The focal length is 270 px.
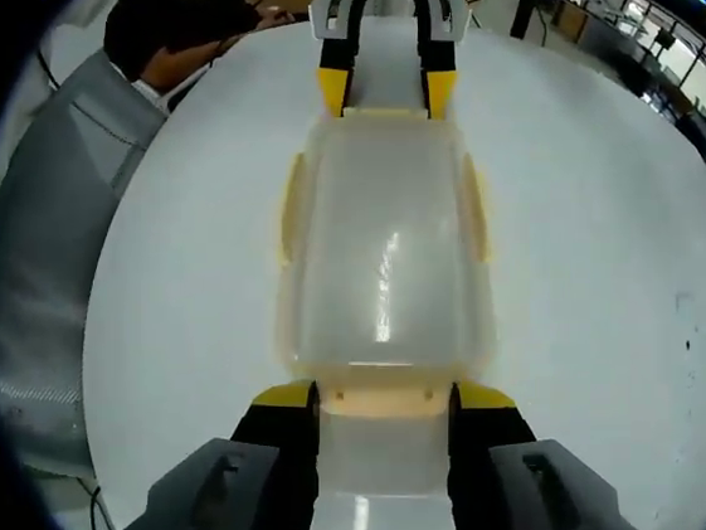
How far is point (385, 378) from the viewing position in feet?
0.371

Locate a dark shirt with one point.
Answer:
(181, 25)

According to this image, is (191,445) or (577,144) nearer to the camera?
(191,445)

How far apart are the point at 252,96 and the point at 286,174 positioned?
13.3 cm

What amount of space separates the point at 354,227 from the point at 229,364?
10.5cm

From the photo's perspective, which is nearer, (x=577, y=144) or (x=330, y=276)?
(x=330, y=276)

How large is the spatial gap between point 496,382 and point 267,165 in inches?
7.94

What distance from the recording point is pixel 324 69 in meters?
0.142

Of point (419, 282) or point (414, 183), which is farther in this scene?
point (414, 183)

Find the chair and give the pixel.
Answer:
(42, 249)

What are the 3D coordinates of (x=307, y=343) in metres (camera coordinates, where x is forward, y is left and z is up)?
(0.125, 0.022, -0.038)

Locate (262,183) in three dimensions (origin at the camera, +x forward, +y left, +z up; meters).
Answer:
(0.172, 0.064, 0.057)

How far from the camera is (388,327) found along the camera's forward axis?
0.120 metres

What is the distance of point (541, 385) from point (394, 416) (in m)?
0.085

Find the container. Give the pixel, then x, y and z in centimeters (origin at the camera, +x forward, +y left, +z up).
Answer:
(383, 237), at (13.6, -1.5, 1.4)

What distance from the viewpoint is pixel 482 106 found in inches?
7.34

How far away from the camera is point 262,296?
0.474 ft

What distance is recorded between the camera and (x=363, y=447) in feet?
0.366

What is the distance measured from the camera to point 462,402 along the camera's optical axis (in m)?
0.084

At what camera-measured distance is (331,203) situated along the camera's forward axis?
14.9 centimetres
